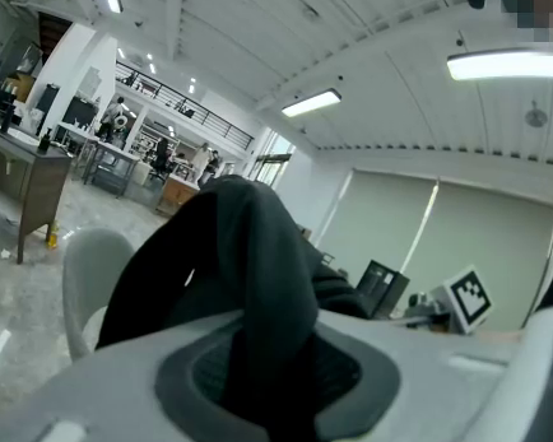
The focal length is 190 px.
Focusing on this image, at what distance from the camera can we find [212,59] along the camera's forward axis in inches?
100.89

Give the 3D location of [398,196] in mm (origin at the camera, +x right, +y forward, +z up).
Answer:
(2061, 2981, 393)

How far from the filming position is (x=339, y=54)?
1599 mm

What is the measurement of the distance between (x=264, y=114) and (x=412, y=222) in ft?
11.309

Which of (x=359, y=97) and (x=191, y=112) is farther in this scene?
(x=191, y=112)

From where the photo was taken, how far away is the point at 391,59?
1.402 metres

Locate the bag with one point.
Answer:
(229, 252)

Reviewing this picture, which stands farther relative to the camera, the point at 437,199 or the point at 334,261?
the point at 334,261

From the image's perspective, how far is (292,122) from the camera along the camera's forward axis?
394.7cm

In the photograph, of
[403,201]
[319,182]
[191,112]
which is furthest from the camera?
[191,112]

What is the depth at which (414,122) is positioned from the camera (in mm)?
2119

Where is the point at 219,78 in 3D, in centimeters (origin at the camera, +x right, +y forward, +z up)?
(-106.9, 309.2, 276.6)

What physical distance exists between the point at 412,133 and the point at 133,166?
14.972 feet

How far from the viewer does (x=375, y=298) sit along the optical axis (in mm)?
1917

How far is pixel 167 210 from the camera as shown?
126.43 inches

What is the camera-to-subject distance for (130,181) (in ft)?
9.737

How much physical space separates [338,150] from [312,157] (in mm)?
665

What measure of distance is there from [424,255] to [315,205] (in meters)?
2.411
